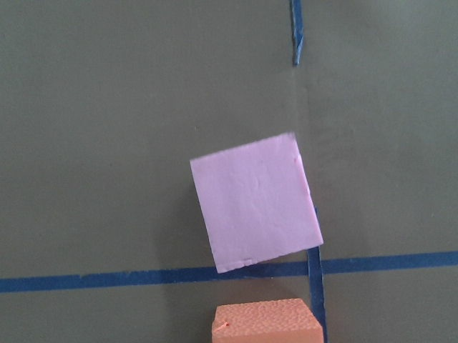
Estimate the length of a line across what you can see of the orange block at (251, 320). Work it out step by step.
Actual span ≈ 6.1 cm
Endpoints: (214, 320), (316, 320)
Span in pixels = 316 - 214 = 102 px
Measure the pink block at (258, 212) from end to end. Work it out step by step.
Actual span ≈ 6.5 cm
Endpoints: (240, 146), (271, 258)
Span in pixels = √((271 - 240)² + (258 - 146)²) = 116 px
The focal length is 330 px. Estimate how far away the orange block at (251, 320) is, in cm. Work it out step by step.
Distance = focal length · actual span / span in pixels = 330 · 6.1 / 102 = 19.7 cm
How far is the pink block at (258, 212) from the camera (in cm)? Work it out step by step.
Distance = focal length · actual span / span in pixels = 330 · 6.5 / 116 = 18.5 cm
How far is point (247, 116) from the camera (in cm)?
24.8
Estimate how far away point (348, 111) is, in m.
0.247
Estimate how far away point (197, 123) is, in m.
0.249
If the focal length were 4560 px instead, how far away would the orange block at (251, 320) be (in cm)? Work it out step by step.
Distance = focal length · actual span / span in pixels = 4560 · 6.1 / 102 = 272.7 cm
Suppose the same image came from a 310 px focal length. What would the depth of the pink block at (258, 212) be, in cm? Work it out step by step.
Distance = focal length · actual span / span in pixels = 310 · 6.5 / 116 = 17.4 cm
